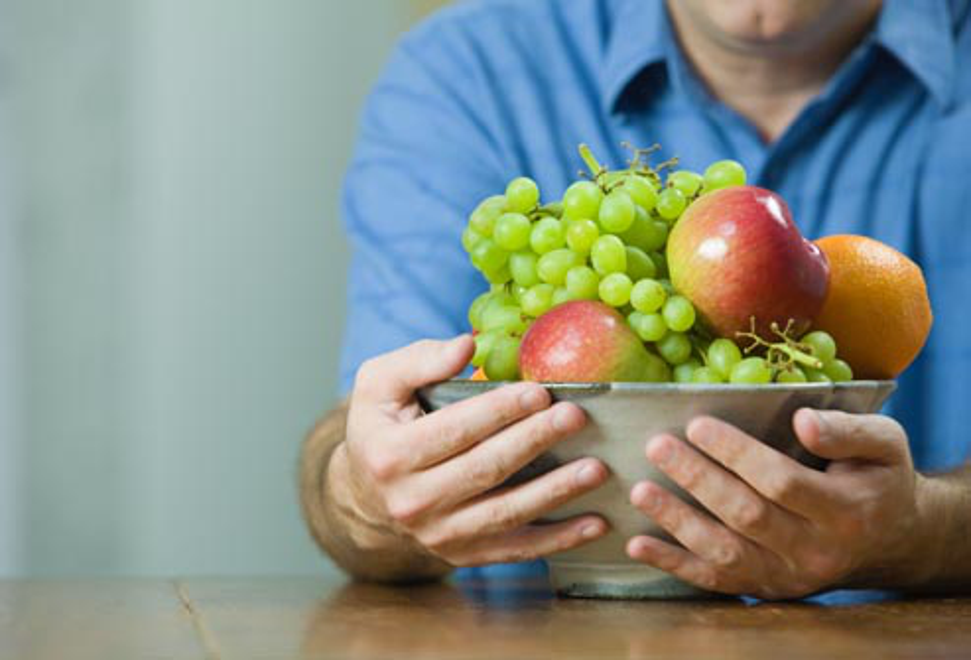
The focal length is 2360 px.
What depth does the camera see the bowl rim at? Reply in plain English.
=> Measured from the camera, the bowl rim is 3.9 ft away.
Depth estimate for the gray ceramic bowl seen at (629, 463), please. Reply in plain English.
=> The depth of the gray ceramic bowl seen at (629, 463) is 4.0 ft.
Quick one: depth of the bowl of fruit seen at (676, 328)? Reply in plain English.
=> From where the picture was taken, the bowl of fruit seen at (676, 328) is about 3.9 ft away.
depth from camera for the red apple seen at (747, 263)
Reply in plain English.
=> From the lens, the red apple seen at (747, 263) is about 4.0 ft away.
what is distance of the orange to the camera
Reply in plain English.
=> The distance between the lens and the orange is 4.2 ft.
